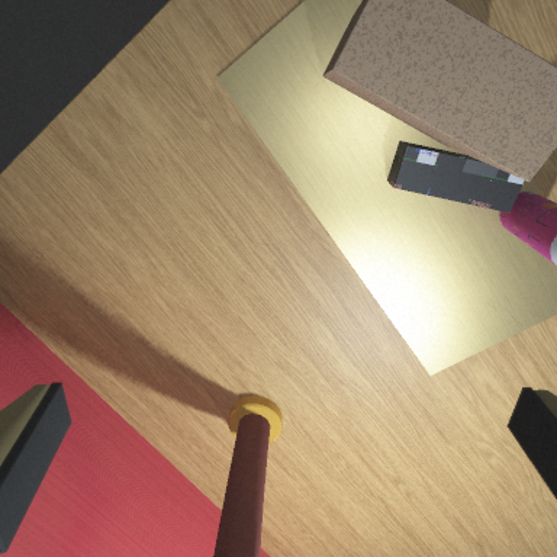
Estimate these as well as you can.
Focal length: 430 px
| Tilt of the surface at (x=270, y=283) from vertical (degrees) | 90 |
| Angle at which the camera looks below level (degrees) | 65 |
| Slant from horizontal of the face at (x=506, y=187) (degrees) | 0 |
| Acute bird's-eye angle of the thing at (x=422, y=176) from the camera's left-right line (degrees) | 12 |
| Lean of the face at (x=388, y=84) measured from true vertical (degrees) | 90 |
